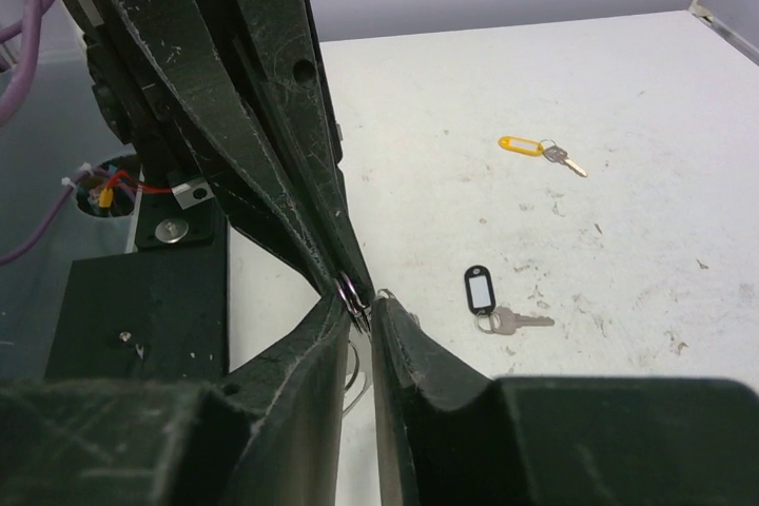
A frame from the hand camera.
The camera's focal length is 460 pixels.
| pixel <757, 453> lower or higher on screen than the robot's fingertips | lower |
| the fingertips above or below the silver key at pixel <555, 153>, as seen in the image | below |
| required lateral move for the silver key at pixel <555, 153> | right |
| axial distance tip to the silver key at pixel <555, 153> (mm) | 322 |
